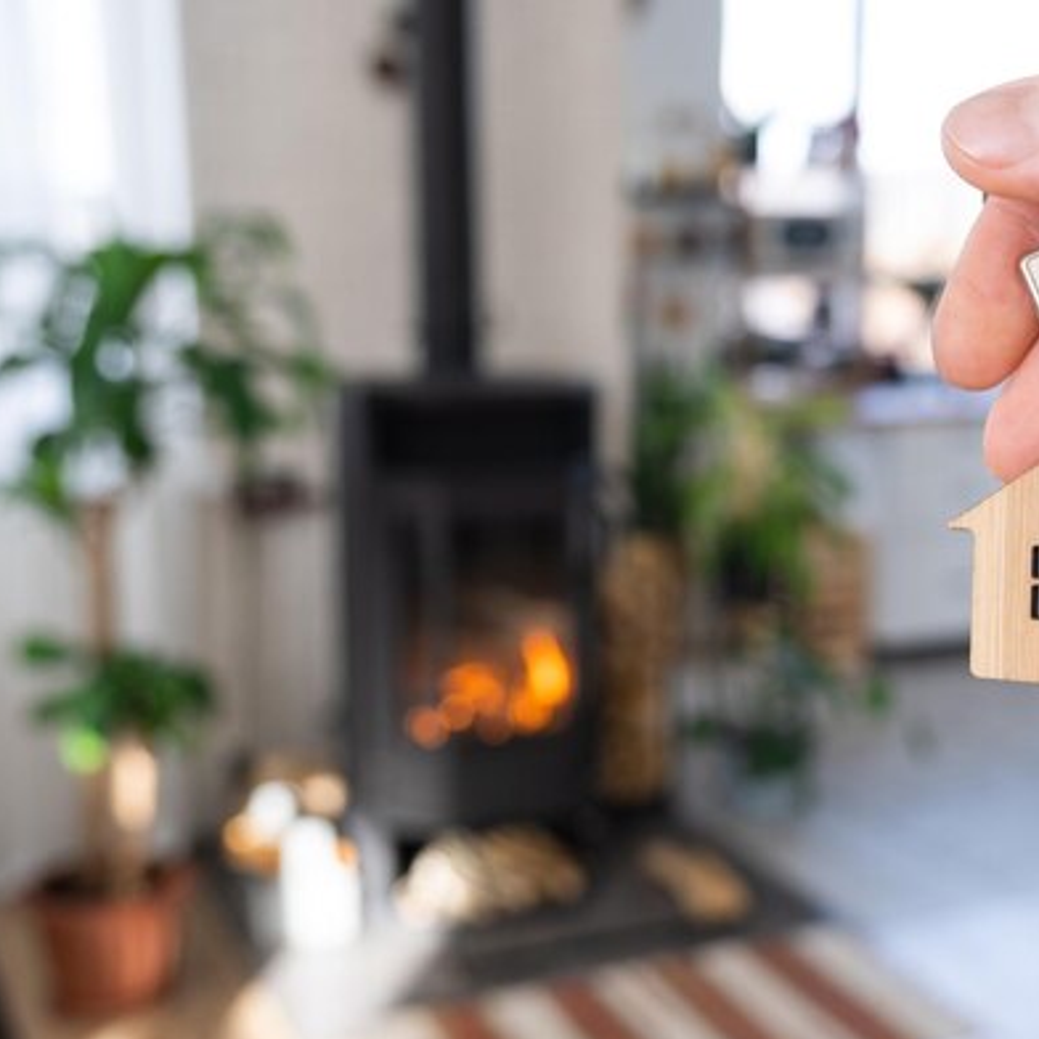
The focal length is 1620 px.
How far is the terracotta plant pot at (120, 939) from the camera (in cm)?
283.2
